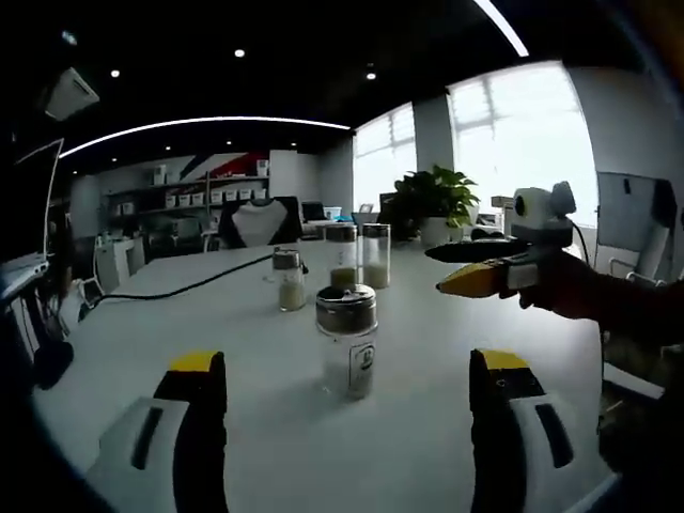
Operator: Along the camera's optical axis, how much farther is the point at (184, 171) than the point at (493, 376)? A rough figure will do.
Robot: 367 centimetres
Operator: Guess how far the point at (346, 191) is from the lens. A rough figure will do.
Robot: 454 centimetres
Operator: Depth of the point at (402, 169) from the viewer? A rough figure will do.
Robot: 316 centimetres
